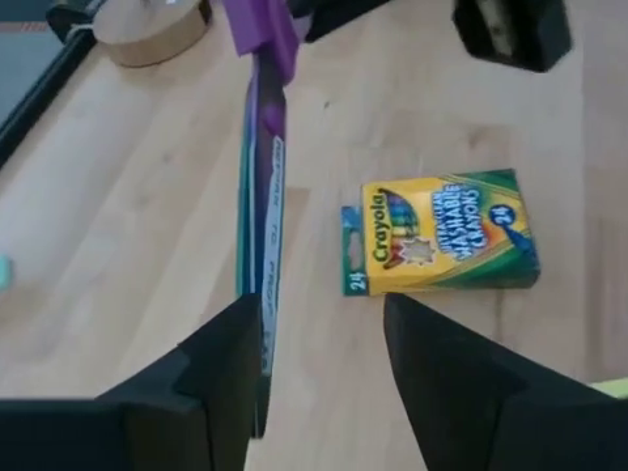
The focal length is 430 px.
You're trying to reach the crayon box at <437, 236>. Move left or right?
right
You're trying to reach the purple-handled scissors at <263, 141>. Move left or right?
left
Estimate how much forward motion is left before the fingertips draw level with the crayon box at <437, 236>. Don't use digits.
six inches
